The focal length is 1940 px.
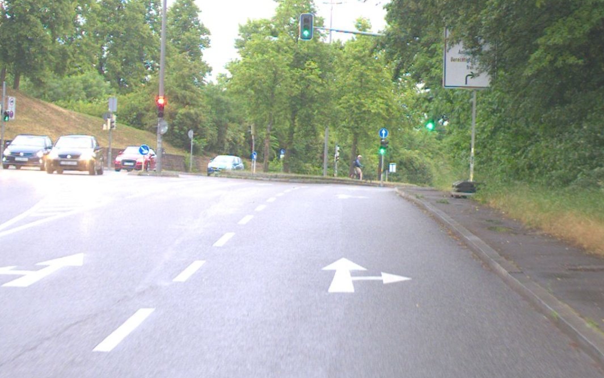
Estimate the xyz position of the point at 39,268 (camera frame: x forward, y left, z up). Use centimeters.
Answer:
(2012, 270, -81)

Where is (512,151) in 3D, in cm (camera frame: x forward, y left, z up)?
(4528, -492, 88)

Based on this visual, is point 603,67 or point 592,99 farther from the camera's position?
point 603,67

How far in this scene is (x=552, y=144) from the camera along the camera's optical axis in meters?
39.9

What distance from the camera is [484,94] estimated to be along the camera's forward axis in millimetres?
53117

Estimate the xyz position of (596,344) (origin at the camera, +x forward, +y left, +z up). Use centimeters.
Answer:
(1304, -198, -104)

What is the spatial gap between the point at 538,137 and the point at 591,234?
644 inches

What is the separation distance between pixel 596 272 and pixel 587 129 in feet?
58.9

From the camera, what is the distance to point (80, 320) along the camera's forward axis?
15.0 m

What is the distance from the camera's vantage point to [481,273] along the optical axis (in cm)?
2068

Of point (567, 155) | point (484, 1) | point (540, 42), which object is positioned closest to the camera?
point (484, 1)

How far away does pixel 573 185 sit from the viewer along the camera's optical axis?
33.3 m

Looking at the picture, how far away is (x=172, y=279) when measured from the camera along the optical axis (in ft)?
62.7

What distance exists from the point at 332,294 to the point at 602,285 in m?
2.47

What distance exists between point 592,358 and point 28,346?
378 cm

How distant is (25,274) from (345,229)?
9988 millimetres

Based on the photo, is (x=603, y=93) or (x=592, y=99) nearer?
(x=592, y=99)

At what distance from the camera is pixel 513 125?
143 ft

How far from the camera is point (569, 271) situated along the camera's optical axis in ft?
63.6

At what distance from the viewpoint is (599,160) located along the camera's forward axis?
108 feet

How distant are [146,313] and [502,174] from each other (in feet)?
104

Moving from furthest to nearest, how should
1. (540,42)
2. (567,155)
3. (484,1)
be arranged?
(540,42), (567,155), (484,1)
